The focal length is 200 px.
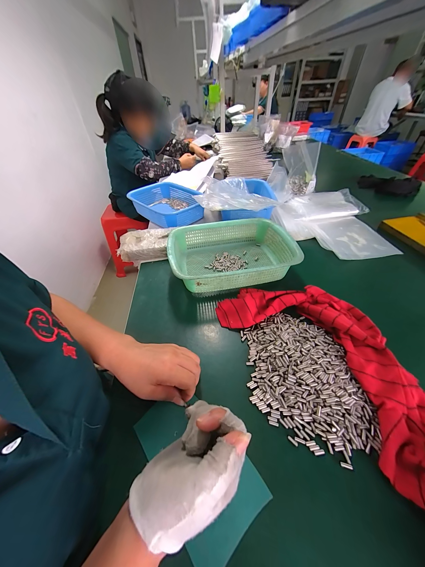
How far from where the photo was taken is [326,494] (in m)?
0.23

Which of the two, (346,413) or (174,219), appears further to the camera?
(174,219)

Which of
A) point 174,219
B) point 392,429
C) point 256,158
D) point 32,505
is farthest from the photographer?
point 256,158

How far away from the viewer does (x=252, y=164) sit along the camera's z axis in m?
1.04

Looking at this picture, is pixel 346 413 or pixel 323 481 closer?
pixel 323 481

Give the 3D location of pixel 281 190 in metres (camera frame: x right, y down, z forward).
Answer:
(0.297, -0.400, 0.851)

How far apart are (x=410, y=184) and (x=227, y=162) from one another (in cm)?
81.0

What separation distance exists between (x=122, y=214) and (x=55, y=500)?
56.82 inches

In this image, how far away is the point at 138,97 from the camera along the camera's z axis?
0.90 m

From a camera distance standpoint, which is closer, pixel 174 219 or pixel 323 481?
pixel 323 481

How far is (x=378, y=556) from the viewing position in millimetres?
199

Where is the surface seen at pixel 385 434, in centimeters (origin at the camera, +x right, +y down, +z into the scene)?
(22.1, 19.2, 25.0)

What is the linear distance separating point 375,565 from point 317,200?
838 mm

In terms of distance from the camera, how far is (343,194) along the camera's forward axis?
2.549ft

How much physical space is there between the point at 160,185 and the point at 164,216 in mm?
281

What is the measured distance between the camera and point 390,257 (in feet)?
1.78

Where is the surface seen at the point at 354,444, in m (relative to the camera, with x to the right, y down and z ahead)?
(0.186, 0.210, 0.258)

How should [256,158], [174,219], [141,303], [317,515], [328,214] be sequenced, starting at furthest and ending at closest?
[256,158] → [328,214] → [174,219] → [141,303] → [317,515]

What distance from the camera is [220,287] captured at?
1.466 feet

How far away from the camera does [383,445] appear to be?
246mm

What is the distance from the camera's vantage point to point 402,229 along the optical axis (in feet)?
2.00

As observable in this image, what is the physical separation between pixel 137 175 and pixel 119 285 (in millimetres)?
936

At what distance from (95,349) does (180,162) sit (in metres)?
1.21
